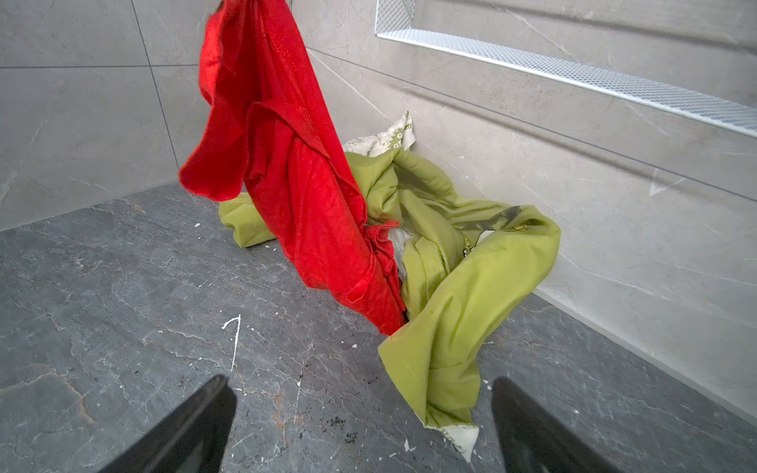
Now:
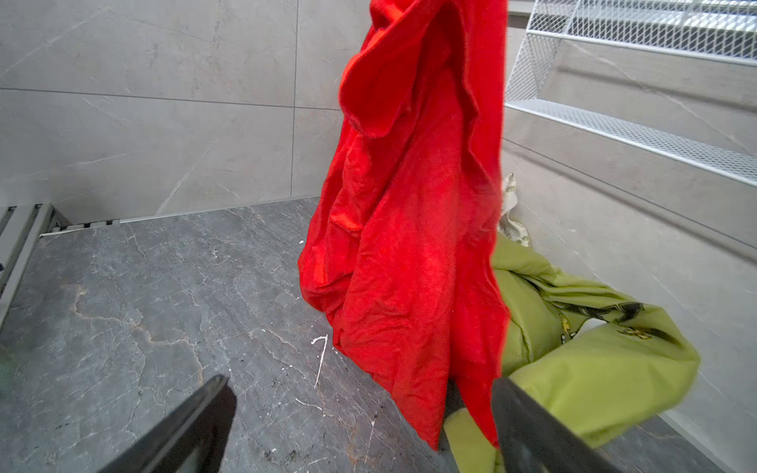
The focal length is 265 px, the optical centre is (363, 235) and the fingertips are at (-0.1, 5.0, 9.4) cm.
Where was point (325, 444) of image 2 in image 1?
[249, 422]
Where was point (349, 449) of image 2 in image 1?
[276, 416]
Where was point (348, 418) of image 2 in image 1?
[272, 388]
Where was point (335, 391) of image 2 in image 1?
[255, 367]
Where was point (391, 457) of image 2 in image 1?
[320, 407]
